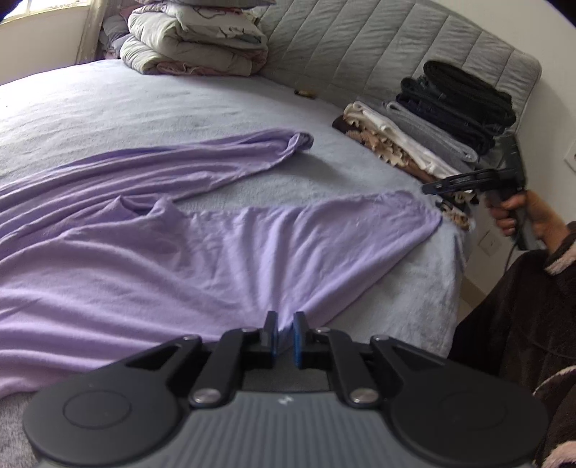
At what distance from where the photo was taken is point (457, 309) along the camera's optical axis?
0.262 metres

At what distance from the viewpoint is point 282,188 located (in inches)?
12.82

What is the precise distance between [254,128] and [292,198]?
0.247 meters

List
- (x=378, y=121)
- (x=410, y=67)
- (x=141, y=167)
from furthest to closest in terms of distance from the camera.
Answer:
(x=410, y=67)
(x=378, y=121)
(x=141, y=167)

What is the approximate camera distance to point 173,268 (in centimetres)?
19.0

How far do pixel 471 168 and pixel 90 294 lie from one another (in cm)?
69.1

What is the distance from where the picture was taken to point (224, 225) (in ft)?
0.793

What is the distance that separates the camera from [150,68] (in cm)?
71.8

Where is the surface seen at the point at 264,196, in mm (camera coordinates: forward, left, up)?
(301, 24, 65)

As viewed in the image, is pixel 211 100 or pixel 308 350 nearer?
pixel 308 350

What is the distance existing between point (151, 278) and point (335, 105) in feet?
3.266

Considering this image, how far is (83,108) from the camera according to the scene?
1.264 ft

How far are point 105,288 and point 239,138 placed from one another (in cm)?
29.7

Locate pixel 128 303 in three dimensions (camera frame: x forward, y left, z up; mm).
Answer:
(155, 105, -33)

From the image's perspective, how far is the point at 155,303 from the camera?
0.164 metres

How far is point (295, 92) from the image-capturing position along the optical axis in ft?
3.006

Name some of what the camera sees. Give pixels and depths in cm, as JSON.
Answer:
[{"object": "lilac garment", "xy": [180, 252], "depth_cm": 20.2}, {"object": "grey bed", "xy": [180, 104], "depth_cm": 49.3}]

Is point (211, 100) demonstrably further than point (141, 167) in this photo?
Yes
